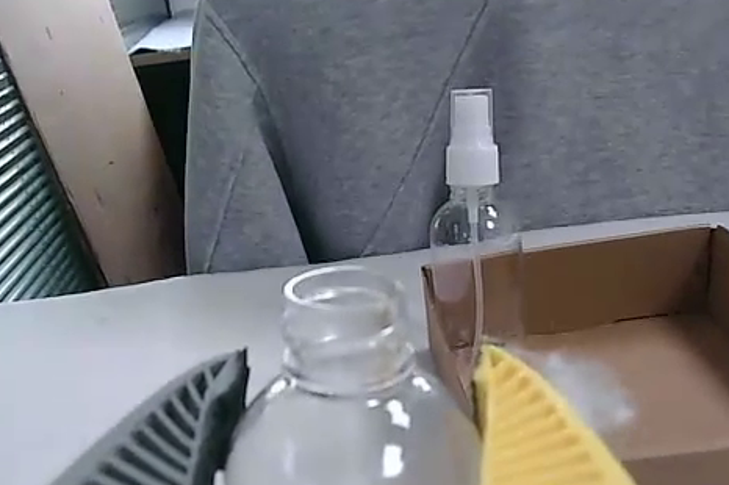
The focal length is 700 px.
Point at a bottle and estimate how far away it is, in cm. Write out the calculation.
Position in the image: (471, 226)
Opposite edges: (430, 223), (517, 223)
Size in pixels = 517 - 430 = 87 px
True size ≈ 3.8 cm
Depth = focal length × true size / size in pixels = 700 × 3.8 / 87 = 30.6 cm
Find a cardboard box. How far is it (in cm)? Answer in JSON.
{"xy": [704, 332], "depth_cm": 36.8}
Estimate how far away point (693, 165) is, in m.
0.454
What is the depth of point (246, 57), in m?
0.451
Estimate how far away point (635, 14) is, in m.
0.406
